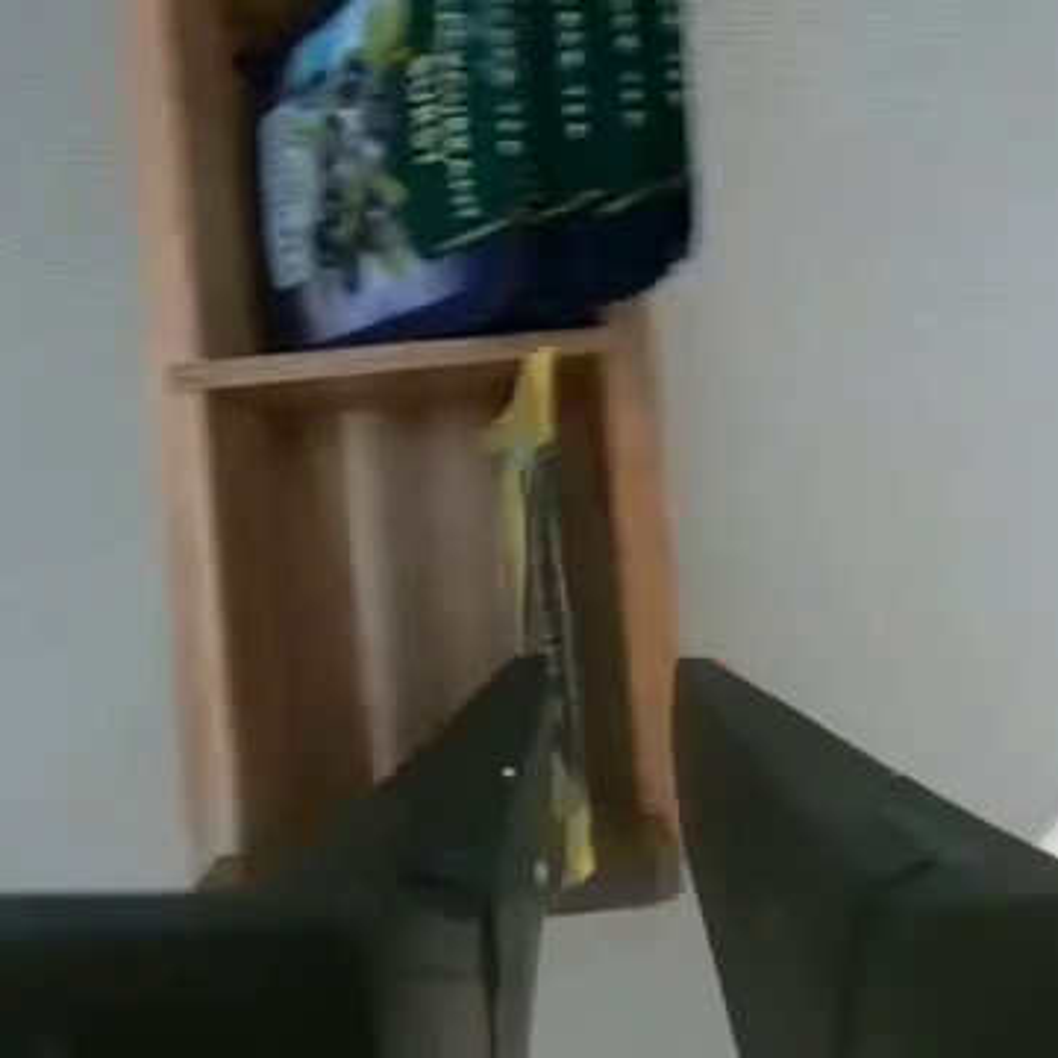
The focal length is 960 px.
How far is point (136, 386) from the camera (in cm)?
19.8
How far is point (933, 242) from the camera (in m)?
0.201
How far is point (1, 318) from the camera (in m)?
0.198
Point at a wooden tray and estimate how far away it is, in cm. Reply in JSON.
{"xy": [324, 471], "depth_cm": 18.8}
